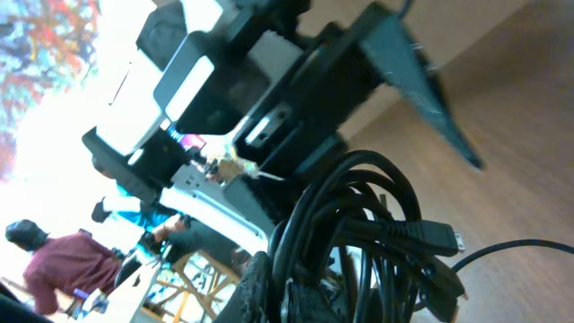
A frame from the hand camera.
how far is the point at [352, 86] from the point at [525, 222] in real life
Answer:
15 inches.
Estimate the distance from the camera to the point at [434, 56].
Answer:
32 inches.
camera to the point at [352, 86] distance pls
Answer:
7 inches.
How far back from the lens is the point at [525, 222]?
Answer:
15 inches.
Estimate the distance from the camera to the point at [550, 152].
Answer:
17 inches.
how far is it the point at [30, 152] to the point at [434, 56]
Answer:
131 inches.
Camera distance of the point at [18, 138]?
Answer:
103 inches.
